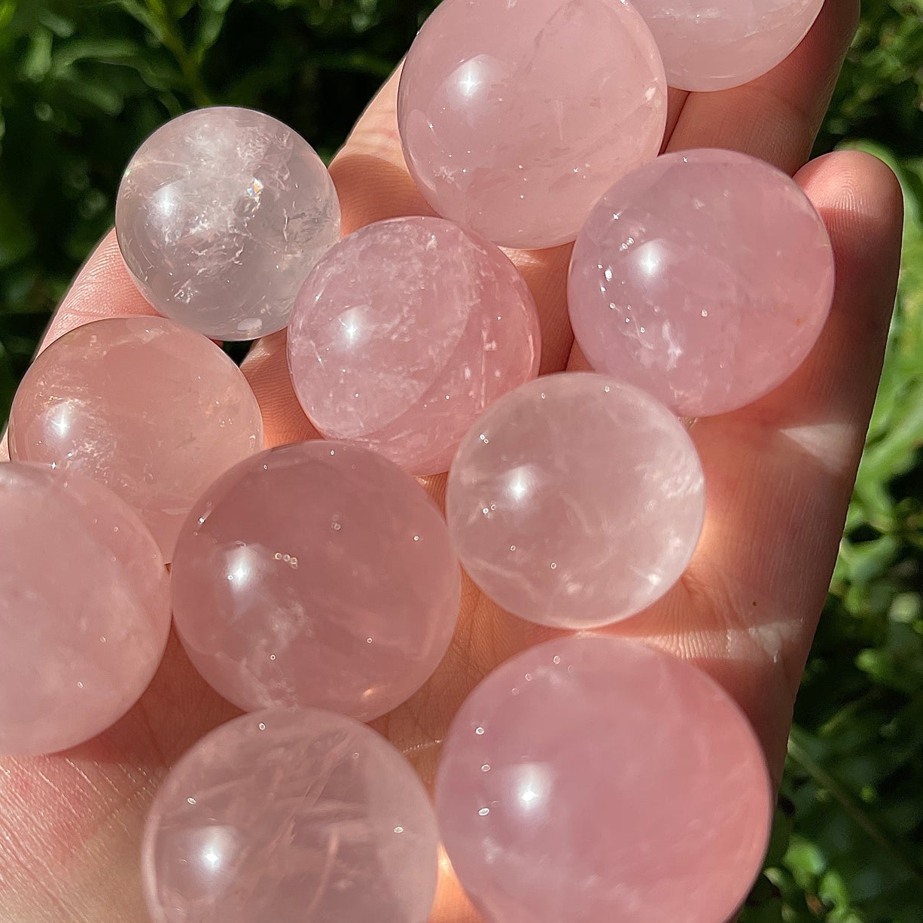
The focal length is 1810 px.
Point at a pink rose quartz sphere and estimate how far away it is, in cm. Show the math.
Position in the image: (604, 802)
Edge pixels: (468, 699), (737, 906)
Size in the image = √((737 − 468)² + (906 − 699)²) = 339 px
Real size ≈ 3.3 cm
Depth = focal length × real size ÷ size in the image = 1810 × 3.3 ÷ 339 = 17.6 cm
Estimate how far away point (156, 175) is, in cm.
21.1
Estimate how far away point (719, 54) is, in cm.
21.6
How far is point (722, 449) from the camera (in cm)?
20.5
